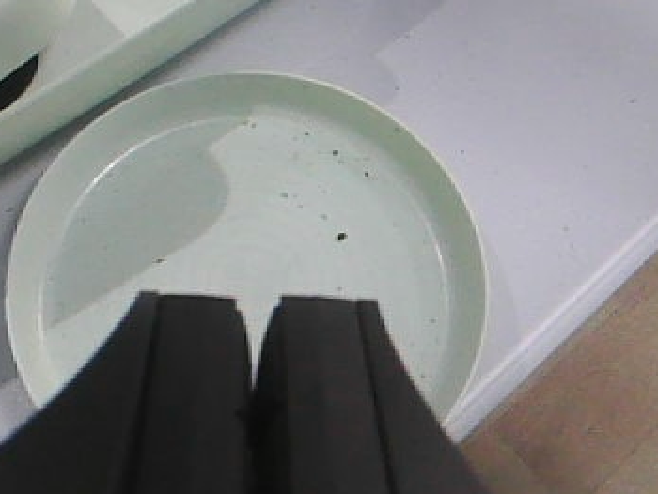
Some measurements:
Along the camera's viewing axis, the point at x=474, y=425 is 364 millimetres out.
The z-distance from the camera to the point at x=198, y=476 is 83 millimetres.
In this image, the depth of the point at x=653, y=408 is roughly 1186 millimetres.
